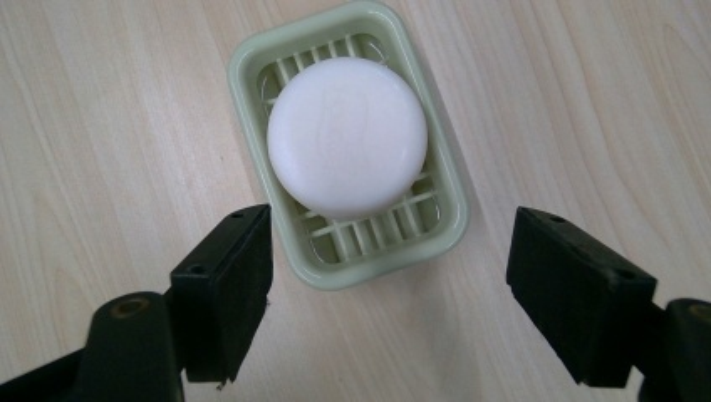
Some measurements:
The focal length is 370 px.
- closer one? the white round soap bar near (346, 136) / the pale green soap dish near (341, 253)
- That would be the white round soap bar.
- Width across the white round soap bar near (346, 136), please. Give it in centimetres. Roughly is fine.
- I'd estimate 6 centimetres.
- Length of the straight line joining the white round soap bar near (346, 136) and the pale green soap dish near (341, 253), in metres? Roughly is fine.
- I get 0.06 metres.
